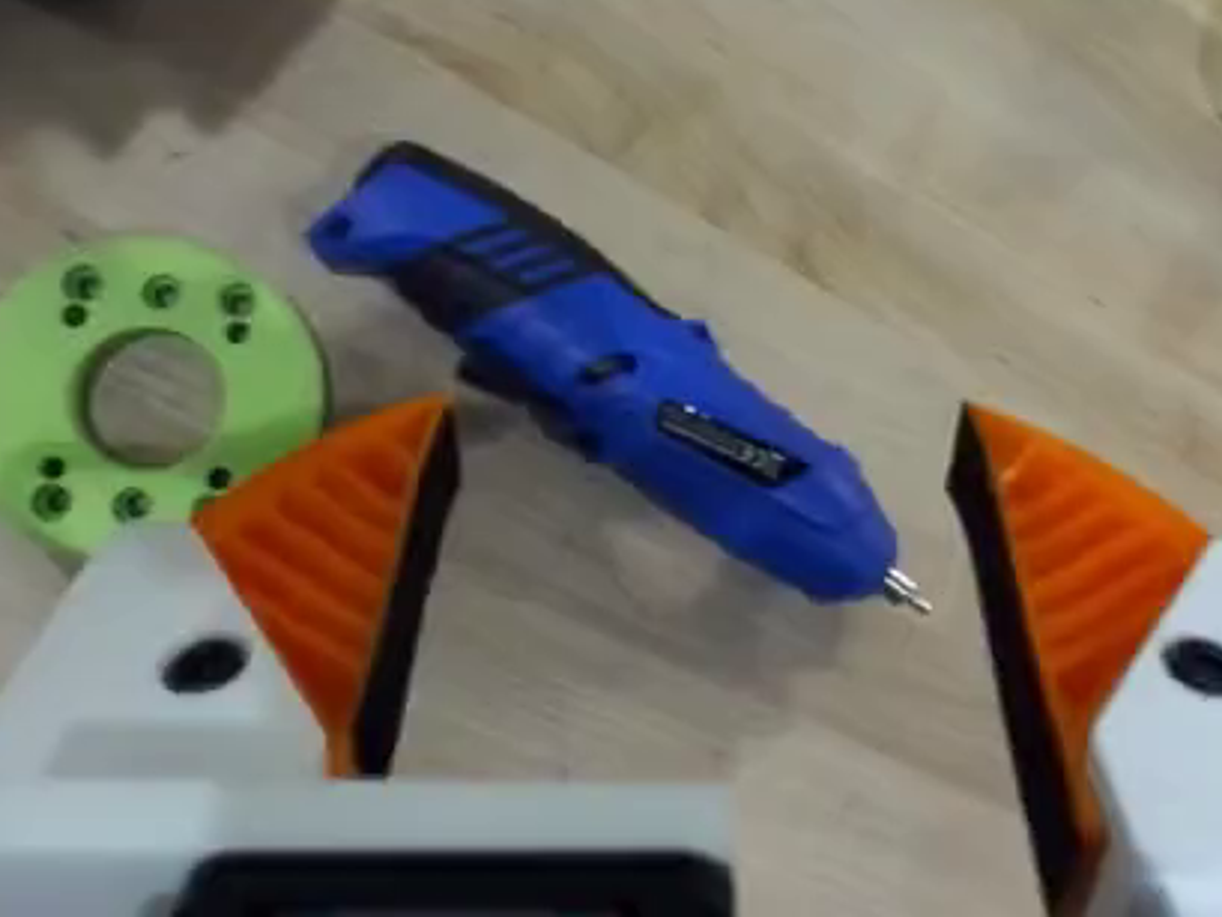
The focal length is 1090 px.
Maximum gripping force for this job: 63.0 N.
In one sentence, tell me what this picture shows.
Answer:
A blue and black handheld power tool lies on a wooden surface between the open orange-tipped jaws of a gripper, with a green ring-shaped part to the left.
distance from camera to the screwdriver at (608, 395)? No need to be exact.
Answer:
312 millimetres
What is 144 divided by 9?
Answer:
16
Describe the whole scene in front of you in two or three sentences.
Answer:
My gripper's two jaws, pale with ridged orange and black tips, are open over a light wooden surface. A blue and black tool with a short metal tip lies diagonally between and beyond them. To the left, partly hidden by one jaw, is a light green disc with a large central hole and several smaller holes.
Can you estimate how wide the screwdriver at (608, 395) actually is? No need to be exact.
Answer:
51 millimetres
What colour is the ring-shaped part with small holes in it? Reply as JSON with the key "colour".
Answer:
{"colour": "green"}
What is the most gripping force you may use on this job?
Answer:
63.0 N
